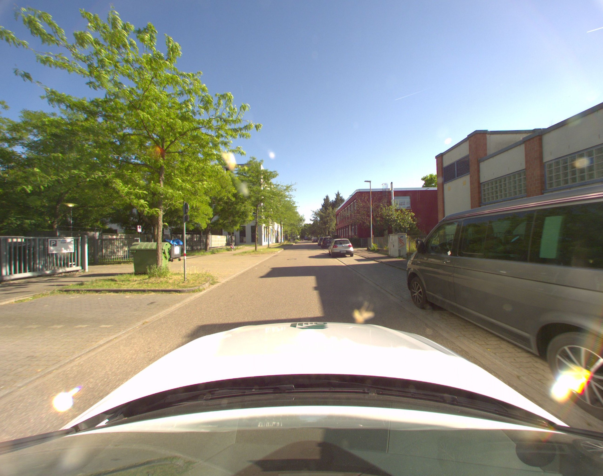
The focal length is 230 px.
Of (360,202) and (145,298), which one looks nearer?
(145,298)

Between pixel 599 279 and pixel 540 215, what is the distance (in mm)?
796

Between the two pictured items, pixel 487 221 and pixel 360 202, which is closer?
pixel 487 221

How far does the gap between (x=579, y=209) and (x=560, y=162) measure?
27.0ft

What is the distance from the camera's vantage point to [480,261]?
3.06m

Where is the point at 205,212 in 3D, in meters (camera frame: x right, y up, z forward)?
(-7.23, 1.73, 16.22)

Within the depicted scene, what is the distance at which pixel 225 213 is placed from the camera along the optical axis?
2579 cm

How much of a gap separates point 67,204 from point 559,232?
24905mm

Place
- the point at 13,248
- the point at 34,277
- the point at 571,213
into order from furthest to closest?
the point at 34,277 > the point at 13,248 > the point at 571,213

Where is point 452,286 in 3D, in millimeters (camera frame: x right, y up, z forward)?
(2360, -791, 3618)

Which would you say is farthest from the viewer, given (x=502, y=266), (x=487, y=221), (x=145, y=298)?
(x=145, y=298)

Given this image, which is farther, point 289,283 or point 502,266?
point 289,283

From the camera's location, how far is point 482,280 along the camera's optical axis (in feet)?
9.77

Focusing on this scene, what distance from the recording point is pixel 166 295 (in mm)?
6643

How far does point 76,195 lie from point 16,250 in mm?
16127

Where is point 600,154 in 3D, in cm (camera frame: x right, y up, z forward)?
(826, 227, 633)

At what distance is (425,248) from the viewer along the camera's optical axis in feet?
15.2

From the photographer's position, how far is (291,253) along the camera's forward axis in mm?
23832

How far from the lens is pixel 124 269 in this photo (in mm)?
11906

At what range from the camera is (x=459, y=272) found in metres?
3.44

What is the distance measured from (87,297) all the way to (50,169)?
171 inches

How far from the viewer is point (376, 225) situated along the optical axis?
31.6 m

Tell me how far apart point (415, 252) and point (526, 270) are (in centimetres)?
249
